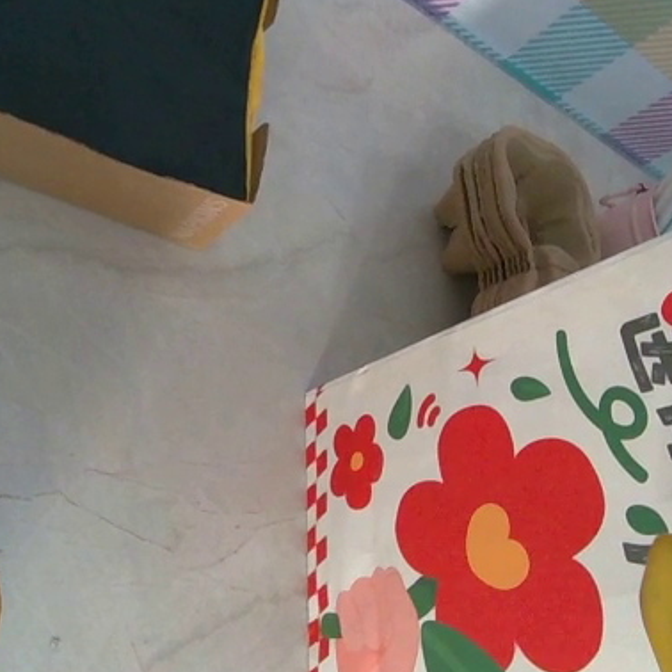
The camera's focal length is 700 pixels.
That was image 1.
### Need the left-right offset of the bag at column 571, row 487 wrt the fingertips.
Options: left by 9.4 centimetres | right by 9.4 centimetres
right by 9.4 centimetres

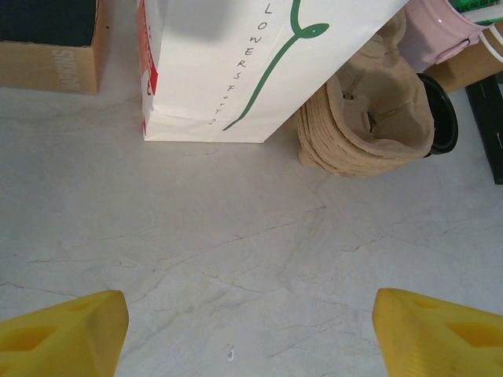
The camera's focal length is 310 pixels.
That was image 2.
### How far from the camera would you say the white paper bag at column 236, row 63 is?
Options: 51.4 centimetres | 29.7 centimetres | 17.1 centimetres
17.1 centimetres

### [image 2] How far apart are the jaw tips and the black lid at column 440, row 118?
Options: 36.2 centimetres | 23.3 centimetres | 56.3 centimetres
36.2 centimetres

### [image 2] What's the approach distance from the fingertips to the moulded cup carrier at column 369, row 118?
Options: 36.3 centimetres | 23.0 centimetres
23.0 centimetres

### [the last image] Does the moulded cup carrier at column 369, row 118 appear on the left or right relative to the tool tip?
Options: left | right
right

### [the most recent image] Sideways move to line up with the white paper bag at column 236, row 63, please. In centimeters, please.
Left by 0.7 centimetres

